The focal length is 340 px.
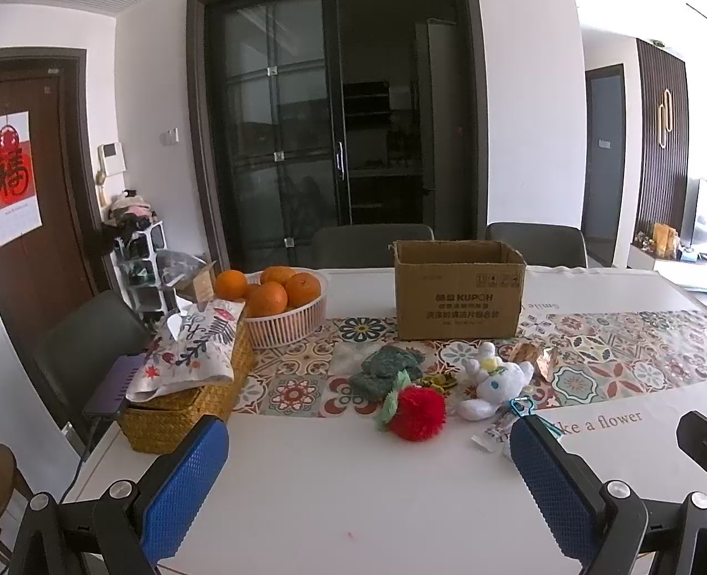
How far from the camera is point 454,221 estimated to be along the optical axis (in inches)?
76.93

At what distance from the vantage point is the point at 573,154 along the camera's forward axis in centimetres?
148.1

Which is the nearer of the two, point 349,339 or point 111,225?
point 349,339

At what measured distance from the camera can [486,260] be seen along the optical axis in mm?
688

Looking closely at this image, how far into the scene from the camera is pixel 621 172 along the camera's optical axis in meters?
2.367

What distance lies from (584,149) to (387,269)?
4.741 ft

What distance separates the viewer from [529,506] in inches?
11.41

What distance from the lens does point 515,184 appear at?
1601 mm

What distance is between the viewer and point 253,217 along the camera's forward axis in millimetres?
1934

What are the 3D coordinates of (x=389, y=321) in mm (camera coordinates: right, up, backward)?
(74, -70, -706)

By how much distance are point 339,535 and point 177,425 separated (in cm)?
24.3

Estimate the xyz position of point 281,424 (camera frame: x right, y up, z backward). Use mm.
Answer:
(-105, -194, -457)

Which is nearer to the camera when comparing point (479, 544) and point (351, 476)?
point (479, 544)

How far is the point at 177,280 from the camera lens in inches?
69.88

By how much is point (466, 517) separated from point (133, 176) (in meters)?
2.303

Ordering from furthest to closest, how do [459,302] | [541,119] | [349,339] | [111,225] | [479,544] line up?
[111,225]
[541,119]
[349,339]
[459,302]
[479,544]

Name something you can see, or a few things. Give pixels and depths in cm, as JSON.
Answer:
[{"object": "patterned runner", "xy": [623, 348], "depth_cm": 52.4}, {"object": "white dining table", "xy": [373, 526], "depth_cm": 30.0}, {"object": "desk", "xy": [317, 498], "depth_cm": 33.9}, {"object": "cardboard box", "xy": [455, 290], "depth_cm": 57.5}]

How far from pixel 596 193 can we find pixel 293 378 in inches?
149.60
